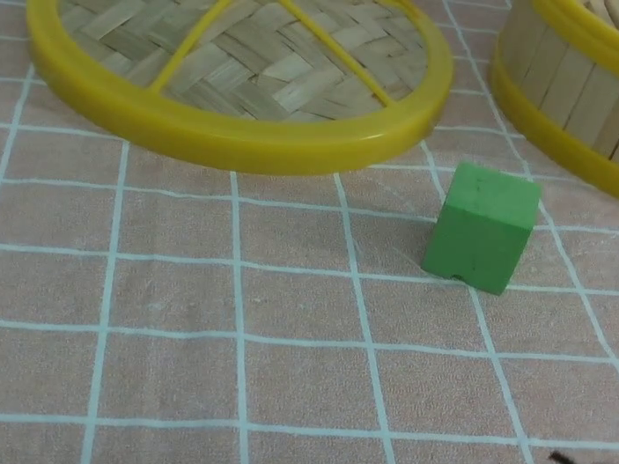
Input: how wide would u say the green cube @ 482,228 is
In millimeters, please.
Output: 36 mm.
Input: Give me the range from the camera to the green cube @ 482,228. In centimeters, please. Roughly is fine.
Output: 31 cm.
